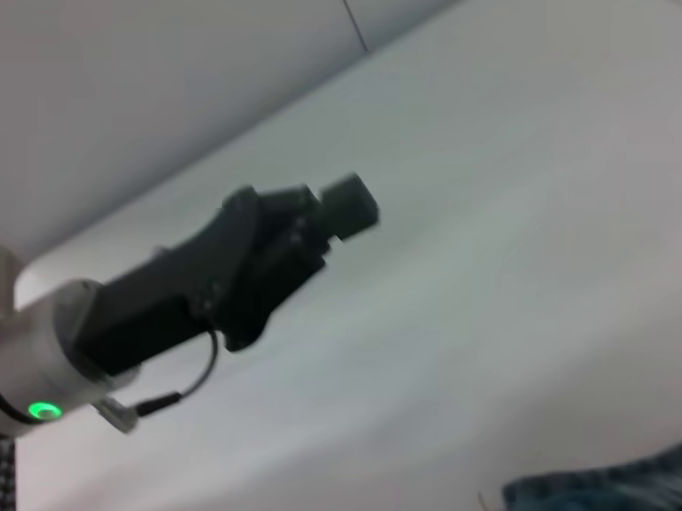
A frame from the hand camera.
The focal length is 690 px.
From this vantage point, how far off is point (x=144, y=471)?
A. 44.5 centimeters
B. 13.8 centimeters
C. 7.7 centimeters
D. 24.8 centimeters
A.
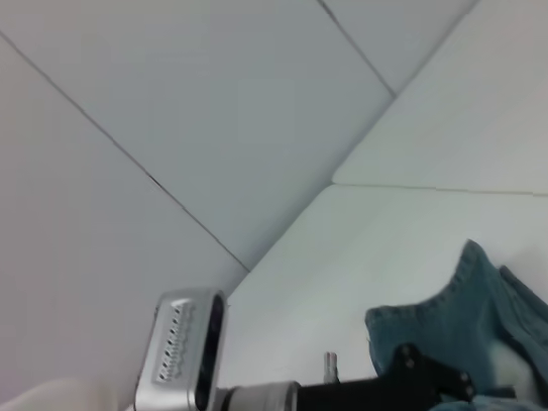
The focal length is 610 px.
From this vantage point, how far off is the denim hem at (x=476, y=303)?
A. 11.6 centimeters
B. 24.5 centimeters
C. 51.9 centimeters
C.
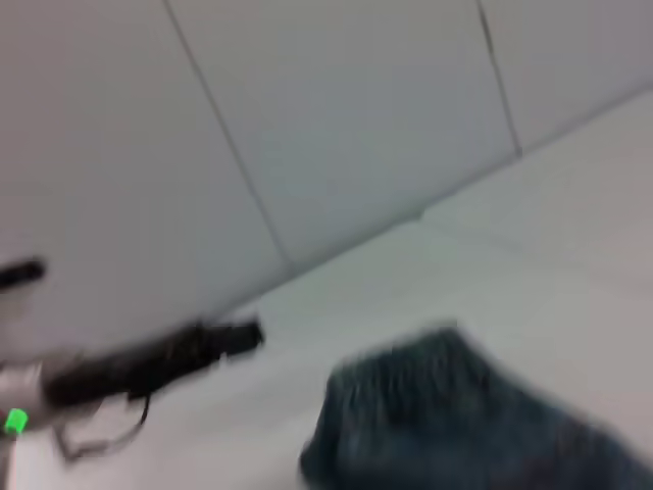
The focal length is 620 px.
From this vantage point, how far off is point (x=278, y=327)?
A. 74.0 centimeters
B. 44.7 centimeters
A.
